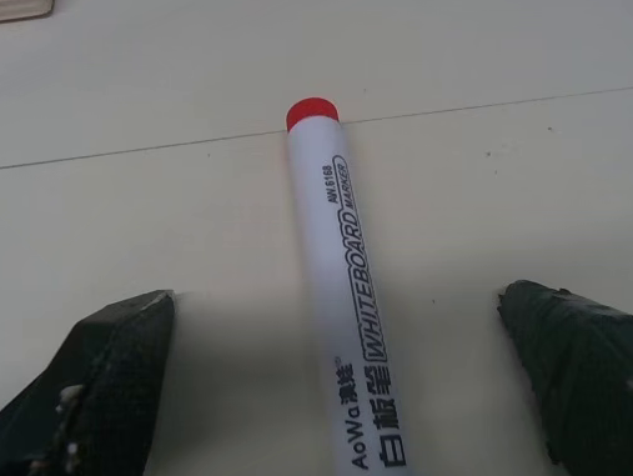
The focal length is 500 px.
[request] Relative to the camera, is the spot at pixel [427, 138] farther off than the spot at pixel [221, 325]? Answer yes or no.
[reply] Yes
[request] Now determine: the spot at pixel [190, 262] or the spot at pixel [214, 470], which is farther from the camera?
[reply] spot at pixel [190, 262]
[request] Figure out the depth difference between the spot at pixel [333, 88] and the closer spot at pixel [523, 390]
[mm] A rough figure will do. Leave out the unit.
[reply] 55
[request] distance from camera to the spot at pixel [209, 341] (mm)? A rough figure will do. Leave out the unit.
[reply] 106
